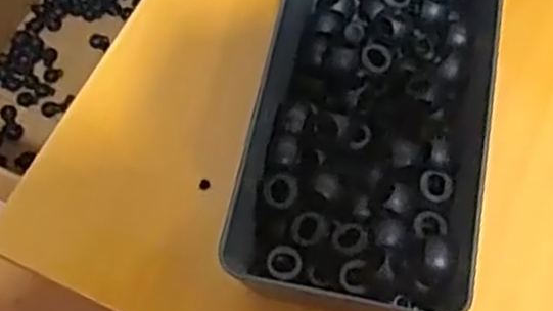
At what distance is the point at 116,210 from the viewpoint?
34.1cm

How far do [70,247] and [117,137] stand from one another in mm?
52

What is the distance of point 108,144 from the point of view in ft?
1.153

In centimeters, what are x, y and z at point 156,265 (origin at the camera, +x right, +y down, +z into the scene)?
(-4.9, 4.5, 33.6)

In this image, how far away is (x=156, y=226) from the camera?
13.46 inches

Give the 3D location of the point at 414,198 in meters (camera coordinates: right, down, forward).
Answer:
(0.055, 0.017, 0.316)

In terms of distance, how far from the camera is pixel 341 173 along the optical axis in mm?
334

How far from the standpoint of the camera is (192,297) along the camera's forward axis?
33.2cm

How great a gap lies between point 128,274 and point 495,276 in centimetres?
15.2

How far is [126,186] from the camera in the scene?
34.5 cm

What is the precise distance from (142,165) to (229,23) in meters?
0.082

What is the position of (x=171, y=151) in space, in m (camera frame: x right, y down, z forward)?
(-0.046, -0.002, 0.353)

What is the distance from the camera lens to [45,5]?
3.187ft

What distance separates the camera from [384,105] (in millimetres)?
355

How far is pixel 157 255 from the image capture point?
33.8 centimetres
